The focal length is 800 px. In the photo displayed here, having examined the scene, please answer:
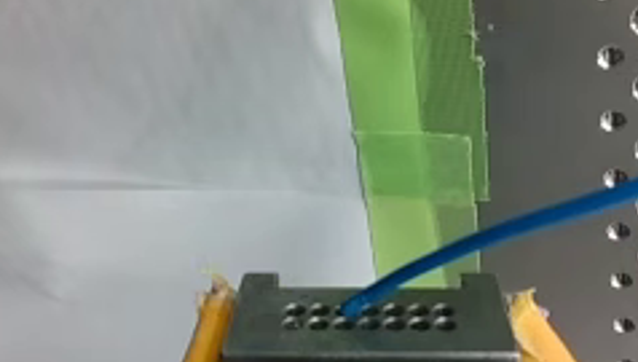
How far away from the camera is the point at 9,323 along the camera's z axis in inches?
17.25

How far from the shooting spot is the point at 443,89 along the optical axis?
246 mm

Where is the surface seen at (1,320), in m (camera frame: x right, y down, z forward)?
(-0.170, 0.075, 0.441)

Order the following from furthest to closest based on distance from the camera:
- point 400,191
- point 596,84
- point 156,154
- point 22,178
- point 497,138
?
point 22,178 → point 156,154 → point 400,191 → point 497,138 → point 596,84

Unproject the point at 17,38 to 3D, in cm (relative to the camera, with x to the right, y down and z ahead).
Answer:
(-11.4, -5.4, 31.6)

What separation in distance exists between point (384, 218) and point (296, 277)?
5.5 centimetres

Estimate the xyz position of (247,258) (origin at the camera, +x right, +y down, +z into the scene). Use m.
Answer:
(-0.029, 0.031, 0.325)

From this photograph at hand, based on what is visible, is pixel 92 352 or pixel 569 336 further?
pixel 92 352

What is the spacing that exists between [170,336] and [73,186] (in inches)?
3.28

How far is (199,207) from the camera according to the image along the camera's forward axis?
322mm

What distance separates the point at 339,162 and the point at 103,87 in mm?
98

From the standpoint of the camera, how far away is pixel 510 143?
250 millimetres

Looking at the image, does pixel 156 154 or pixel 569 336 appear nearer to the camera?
pixel 569 336

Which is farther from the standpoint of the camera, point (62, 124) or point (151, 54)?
point (62, 124)

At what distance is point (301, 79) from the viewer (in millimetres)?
265

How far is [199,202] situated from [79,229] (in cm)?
7.6

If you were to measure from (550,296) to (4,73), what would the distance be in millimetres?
228

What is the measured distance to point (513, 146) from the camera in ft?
0.821

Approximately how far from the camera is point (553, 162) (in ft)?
0.816

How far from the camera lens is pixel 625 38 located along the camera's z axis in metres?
0.220

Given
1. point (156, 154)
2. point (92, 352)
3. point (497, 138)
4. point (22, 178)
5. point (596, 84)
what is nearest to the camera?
point (596, 84)

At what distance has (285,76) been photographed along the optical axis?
26.7 cm

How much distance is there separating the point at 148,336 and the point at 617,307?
21.9 cm
